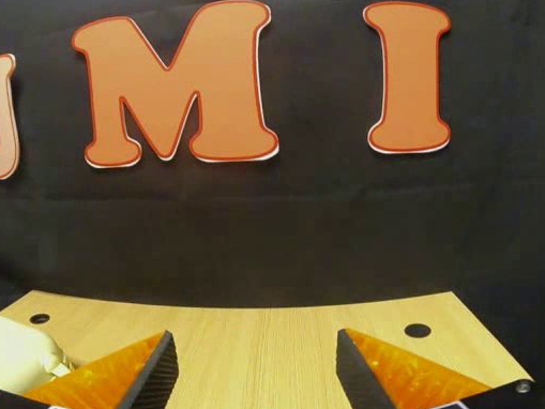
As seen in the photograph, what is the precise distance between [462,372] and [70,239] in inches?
31.73

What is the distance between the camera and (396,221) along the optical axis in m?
0.617

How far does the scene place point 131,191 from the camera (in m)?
0.592

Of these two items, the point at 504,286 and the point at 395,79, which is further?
the point at 504,286

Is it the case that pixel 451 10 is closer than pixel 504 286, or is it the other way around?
pixel 451 10

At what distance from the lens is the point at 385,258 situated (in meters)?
0.653

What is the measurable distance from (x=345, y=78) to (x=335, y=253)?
359 millimetres

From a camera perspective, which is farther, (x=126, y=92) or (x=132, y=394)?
(x=126, y=92)

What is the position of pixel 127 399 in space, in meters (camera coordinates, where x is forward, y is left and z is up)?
(0.088, 0.045, -0.073)

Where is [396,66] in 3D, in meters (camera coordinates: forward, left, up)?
(0.504, -0.211, 0.255)

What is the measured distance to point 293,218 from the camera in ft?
2.016

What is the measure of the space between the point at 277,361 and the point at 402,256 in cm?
33.0

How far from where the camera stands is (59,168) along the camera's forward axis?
1.881 feet

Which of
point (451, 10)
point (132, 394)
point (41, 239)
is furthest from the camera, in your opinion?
point (41, 239)

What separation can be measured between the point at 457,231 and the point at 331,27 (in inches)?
19.63

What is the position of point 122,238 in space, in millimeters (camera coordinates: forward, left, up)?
(637, 297, -80)

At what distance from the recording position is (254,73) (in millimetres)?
506

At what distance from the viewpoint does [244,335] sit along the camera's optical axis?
62.2 centimetres

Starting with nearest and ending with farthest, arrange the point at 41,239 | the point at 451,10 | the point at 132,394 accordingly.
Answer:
1. the point at 132,394
2. the point at 451,10
3. the point at 41,239

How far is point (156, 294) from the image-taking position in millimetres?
695

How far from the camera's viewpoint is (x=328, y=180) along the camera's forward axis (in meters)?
0.583

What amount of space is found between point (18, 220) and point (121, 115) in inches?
15.46

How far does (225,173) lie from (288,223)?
0.496 ft
